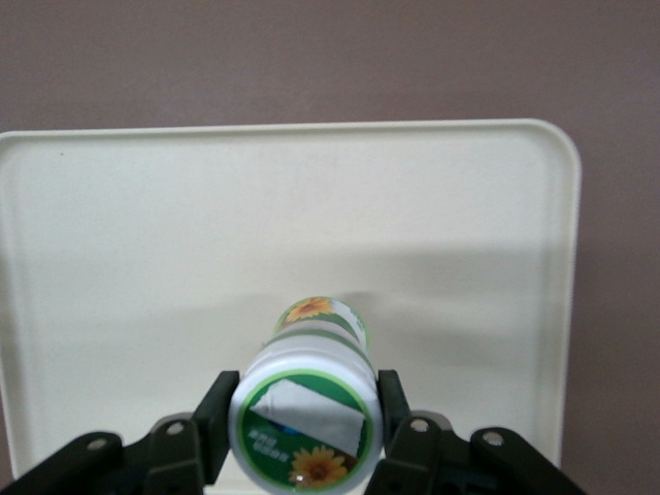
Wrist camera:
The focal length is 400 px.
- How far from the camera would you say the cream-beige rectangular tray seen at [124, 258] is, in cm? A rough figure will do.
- 27 cm
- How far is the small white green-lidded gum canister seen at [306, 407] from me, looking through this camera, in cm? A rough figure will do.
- 13 cm
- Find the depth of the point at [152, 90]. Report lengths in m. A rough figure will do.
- 0.25 m
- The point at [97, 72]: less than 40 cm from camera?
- Yes
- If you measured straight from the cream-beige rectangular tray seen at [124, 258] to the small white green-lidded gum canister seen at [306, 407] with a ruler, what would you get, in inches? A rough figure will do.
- 8 in
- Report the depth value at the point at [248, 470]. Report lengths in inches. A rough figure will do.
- 5 in
